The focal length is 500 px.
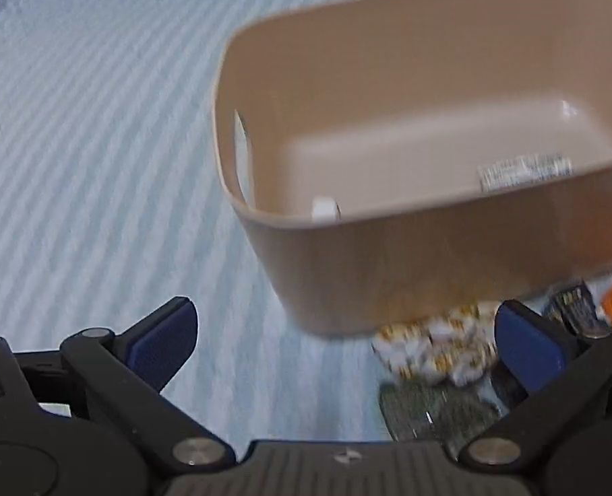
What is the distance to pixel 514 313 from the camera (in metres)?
0.127

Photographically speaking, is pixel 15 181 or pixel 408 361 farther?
pixel 15 181

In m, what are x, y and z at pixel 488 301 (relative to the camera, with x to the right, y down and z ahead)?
(0.103, 0.032, 0.273)

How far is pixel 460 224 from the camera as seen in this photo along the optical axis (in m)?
0.206

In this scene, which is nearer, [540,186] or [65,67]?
[540,186]

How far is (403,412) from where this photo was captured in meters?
0.236

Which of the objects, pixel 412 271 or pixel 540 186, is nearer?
pixel 540 186

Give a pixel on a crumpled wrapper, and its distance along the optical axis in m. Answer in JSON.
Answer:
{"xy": [438, 344], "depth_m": 0.246}

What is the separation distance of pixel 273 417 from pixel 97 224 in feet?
0.680

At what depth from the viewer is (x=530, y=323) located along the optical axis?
4.66 inches

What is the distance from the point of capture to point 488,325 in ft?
0.847

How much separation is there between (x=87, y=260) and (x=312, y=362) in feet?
0.607

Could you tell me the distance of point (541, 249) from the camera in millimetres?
236

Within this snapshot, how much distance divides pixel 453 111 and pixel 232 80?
7.51 inches

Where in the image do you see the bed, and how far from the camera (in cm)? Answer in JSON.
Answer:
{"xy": [11, 149], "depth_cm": 43.9}

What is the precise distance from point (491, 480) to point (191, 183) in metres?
0.354

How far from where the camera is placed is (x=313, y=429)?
0.261 m

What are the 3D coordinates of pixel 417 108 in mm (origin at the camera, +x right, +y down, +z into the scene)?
(90, -113, 388)

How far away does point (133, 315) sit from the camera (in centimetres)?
31.8
